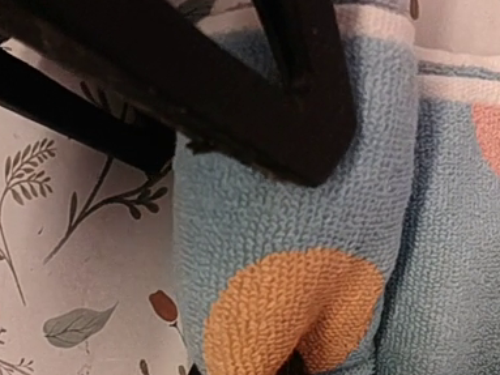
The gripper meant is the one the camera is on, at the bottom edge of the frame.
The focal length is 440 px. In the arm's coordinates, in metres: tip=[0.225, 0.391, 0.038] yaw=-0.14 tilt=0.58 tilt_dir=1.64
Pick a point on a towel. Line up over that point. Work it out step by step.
Towel: at (414, 275)
Spot straight below the gripper: (263, 329)
Gap right in the picture ~ 0.042 m
Gap up in the picture ~ 0.018 m
Picture right, in the arm's axes = (cos(yaw), sin(yaw)) = (cos(-0.14), sin(-0.14)) = (0.990, -0.140)
Picture up, in the arm's axes = (-sin(yaw), cos(yaw)) = (0.140, 0.990)
Move = gap right * picture right + gap up * picture up = 0.042 * (0.990, -0.140) + 0.018 * (0.140, 0.990) = (0.044, 0.012) m
New position = tip + move = (0.225, 0.391) + (0.044, 0.012) = (0.269, 0.403) m
Distance to move = sqrt(0.044**2 + 0.012**2) = 0.046 m
Already lined up (within 0.02 m)? 0.046 >= 0.02, so no
